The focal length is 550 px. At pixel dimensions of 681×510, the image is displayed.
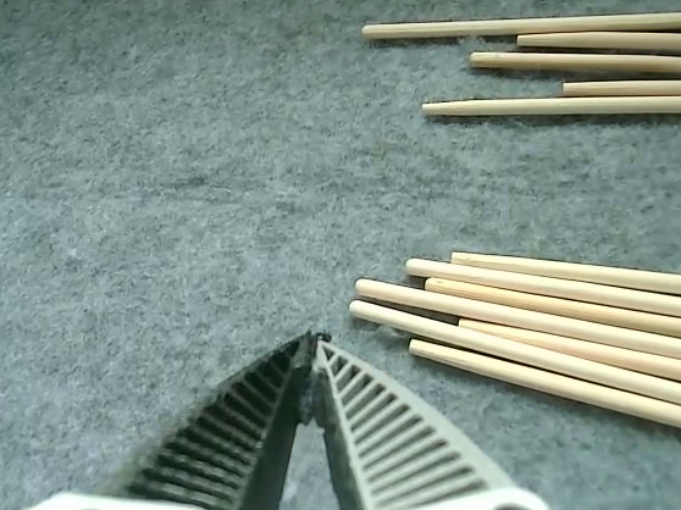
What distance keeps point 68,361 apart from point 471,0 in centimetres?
21.7

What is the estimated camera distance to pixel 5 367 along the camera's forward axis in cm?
20.5

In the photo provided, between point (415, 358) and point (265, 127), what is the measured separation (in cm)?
11.7

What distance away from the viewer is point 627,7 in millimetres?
216

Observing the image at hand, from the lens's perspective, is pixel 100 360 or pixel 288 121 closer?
pixel 100 360

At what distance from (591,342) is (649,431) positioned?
0.089 feet

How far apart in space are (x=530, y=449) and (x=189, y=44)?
22.9 centimetres

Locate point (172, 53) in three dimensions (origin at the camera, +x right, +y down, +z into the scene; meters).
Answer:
(-0.081, -0.097, 0.267)

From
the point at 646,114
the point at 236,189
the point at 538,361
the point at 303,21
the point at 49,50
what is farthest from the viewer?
the point at 49,50

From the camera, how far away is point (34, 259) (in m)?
0.227

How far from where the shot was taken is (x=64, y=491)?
178 mm

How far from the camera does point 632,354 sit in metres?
0.155

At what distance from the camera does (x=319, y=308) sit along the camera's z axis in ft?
0.614

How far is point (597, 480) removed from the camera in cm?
14.7

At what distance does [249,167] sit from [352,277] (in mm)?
68

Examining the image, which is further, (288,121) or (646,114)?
(288,121)

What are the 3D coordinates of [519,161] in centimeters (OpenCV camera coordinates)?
(6.3, -3.3, 19.6)

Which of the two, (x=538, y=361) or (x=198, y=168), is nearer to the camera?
(x=538, y=361)

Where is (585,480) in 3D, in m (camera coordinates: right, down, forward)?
(0.065, 0.060, 0.147)

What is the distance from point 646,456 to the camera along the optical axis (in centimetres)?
14.7

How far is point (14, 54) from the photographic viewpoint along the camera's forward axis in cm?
29.8

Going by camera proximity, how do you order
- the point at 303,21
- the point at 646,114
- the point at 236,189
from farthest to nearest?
1. the point at 303,21
2. the point at 236,189
3. the point at 646,114

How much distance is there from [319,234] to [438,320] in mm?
54
